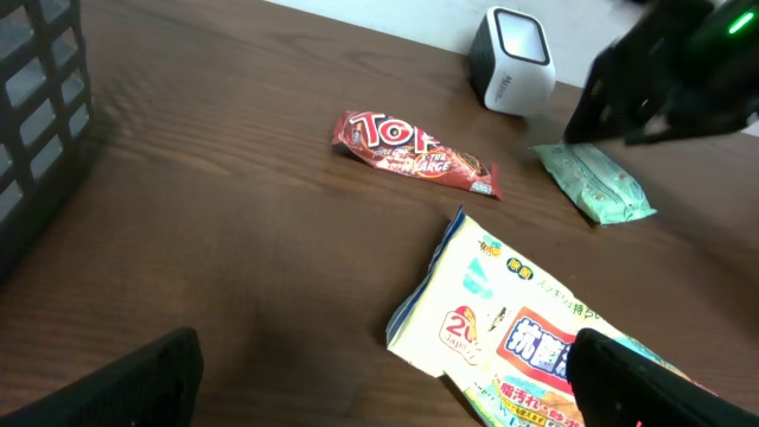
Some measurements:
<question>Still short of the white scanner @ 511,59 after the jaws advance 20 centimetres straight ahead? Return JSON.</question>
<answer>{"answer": true}</answer>
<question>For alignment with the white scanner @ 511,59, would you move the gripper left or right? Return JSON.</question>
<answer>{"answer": "right"}</answer>
